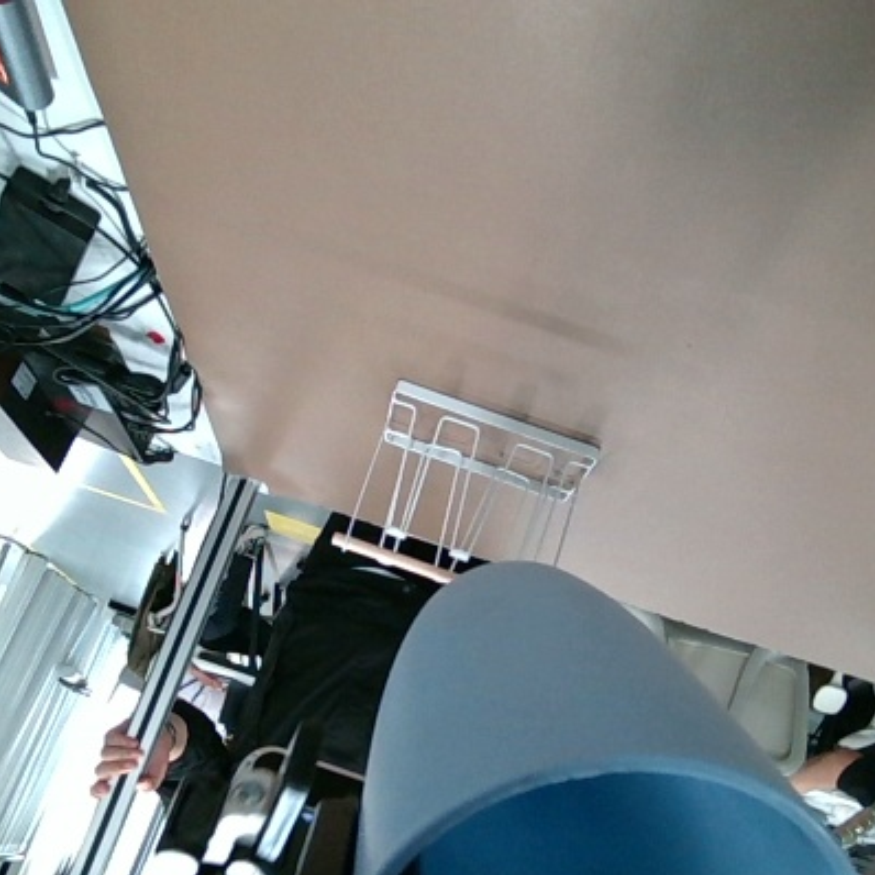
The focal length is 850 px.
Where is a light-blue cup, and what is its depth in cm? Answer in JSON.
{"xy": [555, 770], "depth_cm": 11.4}
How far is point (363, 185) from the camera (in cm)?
63.6
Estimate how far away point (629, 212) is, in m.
0.578
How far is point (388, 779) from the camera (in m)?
0.140
